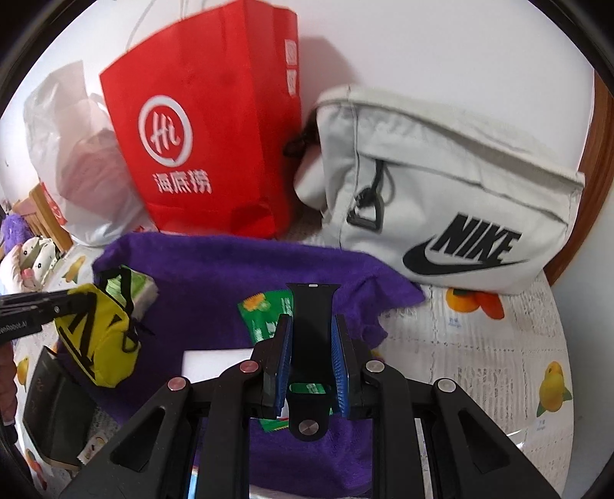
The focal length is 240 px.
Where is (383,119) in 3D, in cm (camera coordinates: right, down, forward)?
(5.8, -11.4, 15.9)

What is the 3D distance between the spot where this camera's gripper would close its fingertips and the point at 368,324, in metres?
0.056

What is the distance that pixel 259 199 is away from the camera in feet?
0.757

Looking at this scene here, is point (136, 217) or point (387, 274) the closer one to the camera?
point (387, 274)

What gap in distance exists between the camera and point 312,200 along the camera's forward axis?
245 millimetres

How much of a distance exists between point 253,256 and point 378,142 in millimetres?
163

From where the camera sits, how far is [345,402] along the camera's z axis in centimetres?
6.8

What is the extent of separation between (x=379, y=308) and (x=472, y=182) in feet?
0.452

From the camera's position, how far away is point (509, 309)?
20.7cm

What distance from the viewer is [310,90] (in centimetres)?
24.3

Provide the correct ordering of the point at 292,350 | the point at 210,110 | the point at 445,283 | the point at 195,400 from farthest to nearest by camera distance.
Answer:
the point at 445,283
the point at 210,110
the point at 292,350
the point at 195,400

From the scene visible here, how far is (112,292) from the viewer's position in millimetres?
159

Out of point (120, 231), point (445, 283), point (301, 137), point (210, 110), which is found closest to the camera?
point (210, 110)

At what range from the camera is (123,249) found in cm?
25.1

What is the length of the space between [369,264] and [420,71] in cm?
24.7

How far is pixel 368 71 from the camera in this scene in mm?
212

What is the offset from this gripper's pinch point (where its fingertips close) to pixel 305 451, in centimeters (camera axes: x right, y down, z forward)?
(-0.6, 10.2, 0.1)

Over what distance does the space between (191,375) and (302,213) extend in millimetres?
243

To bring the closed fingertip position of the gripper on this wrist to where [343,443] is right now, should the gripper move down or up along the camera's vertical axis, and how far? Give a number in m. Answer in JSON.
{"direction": "down", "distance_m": 0.088}

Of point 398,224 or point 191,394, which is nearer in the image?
point 191,394

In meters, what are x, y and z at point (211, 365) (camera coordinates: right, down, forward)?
(-0.071, 0.074, 0.146)

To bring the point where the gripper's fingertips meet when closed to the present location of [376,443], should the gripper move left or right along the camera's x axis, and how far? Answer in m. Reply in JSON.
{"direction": "right", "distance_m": 0.016}

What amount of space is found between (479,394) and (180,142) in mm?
382

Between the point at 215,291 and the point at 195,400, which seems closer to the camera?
the point at 195,400

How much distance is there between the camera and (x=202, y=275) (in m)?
0.248

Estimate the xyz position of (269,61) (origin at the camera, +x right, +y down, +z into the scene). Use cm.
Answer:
(-3.8, -18.0, 15.4)

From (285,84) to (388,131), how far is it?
4.78 inches
